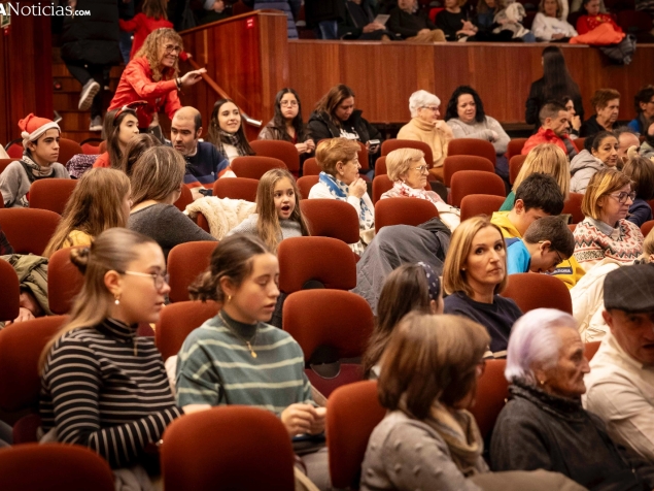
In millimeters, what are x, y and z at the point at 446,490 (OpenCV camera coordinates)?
(238, 488, 1992)

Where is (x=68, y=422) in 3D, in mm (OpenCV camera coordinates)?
(-537, 367, 2068)

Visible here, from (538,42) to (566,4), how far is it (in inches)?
31.6

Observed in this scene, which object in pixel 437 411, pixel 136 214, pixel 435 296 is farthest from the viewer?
pixel 136 214

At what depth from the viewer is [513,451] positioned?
2.32 metres

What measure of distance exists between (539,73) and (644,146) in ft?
7.33

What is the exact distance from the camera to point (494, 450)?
2381mm

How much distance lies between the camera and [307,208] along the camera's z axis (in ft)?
14.5

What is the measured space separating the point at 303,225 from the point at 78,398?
2097mm

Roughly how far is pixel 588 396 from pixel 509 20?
7.07m

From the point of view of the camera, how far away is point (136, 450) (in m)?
2.14

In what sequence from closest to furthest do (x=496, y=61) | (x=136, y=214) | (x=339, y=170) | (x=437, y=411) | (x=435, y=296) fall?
(x=437, y=411) < (x=435, y=296) < (x=136, y=214) < (x=339, y=170) < (x=496, y=61)

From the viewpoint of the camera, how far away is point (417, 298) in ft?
8.75

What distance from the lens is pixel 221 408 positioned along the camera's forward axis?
2.04 m

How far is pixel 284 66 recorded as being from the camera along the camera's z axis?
24.9 feet

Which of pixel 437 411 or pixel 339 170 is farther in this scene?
pixel 339 170

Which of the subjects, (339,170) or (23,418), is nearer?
(23,418)

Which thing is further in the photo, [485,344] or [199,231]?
[199,231]

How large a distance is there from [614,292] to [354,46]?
18.8 feet

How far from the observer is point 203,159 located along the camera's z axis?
560 centimetres

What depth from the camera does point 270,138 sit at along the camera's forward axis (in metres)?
6.62

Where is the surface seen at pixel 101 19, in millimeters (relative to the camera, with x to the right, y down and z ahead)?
(-1611, -1614, 7115)

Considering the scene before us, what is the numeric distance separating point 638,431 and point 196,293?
1.20 m
